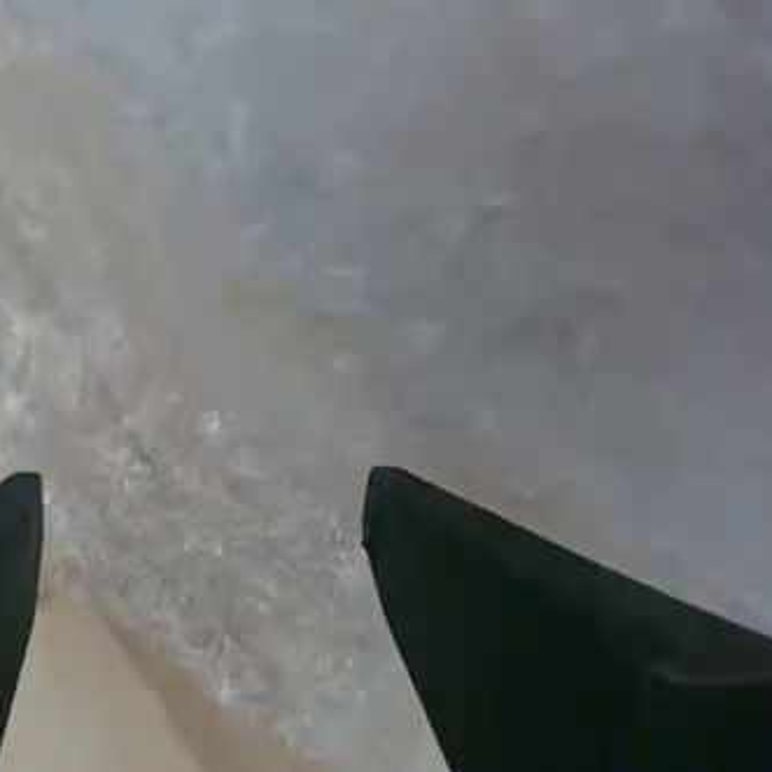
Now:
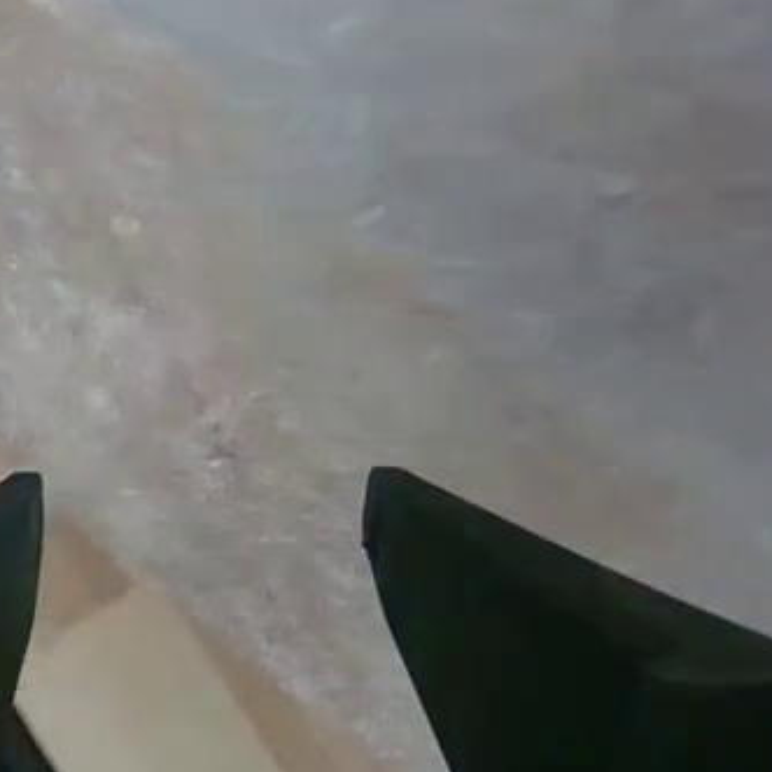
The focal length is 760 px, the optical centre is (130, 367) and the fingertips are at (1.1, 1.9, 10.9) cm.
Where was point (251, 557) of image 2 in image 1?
[172, 562]
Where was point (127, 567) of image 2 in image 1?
[52, 573]
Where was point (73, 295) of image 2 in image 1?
out of view
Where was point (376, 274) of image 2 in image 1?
[275, 281]
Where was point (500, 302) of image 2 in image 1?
[386, 312]
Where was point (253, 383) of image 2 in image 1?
[166, 389]
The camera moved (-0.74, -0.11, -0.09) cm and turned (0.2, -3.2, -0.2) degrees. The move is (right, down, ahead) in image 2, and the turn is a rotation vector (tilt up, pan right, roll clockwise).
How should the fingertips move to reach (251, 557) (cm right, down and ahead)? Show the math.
In image 1: (172, 562)
Lens distortion: small
Without the rotation = (172, 562) rotated by (-0.2, 3.2, 0.2) degrees = (214, 566)
Shift in x = 214 - 251 = -37 px
Pixels from centre = 214 - 130 = 84 px
Depth = (focal length * move right - pixels from centre * move ahead) / shift = (760 * (-0.74) - 84 * (-0.09)) / (-37) = (-562.4 - (-7.56)) / (-37) = -554.84 / (-37) = 15.0 cm
Right of the camera = (x - centre x) * depth / focal length = (251 - 130) * 15.0 / 760 = 2.4 cm
Down from the camera = (y - centre y) * depth / focal length = (557 - 367) * 15.0 / 760 = 3.8 cm
From the fingertips = (right, down, depth) - fingertips = (2.4, 3.8, 15.0) - (1.1, 1.9, 10.9) = (1.3, 1.9, 4.1) cm
If I closed now, would that point be between the fingertips? no
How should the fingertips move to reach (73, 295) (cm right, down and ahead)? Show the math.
In image 1: out of view, so can't triangulate
Estimated depth ≈ 14.9 cm
Right of the camera = (x - centre x) * depth / focal length = (73 - 130) * 14.9 / 760 = -1.1 cm
Down from the camera = (y - centre y) * depth / focal length = (295 - 367) * 14.9 / 760 = -1.4 cm
From the fingertips = (right, down, depth) - fingertips = (-1.1, -1.4, 14.9) - (1.1, 1.9, 10.9) = (-2.2, -3.3, 4.0) cm
If I closed now, would that point be between the fingertips? no
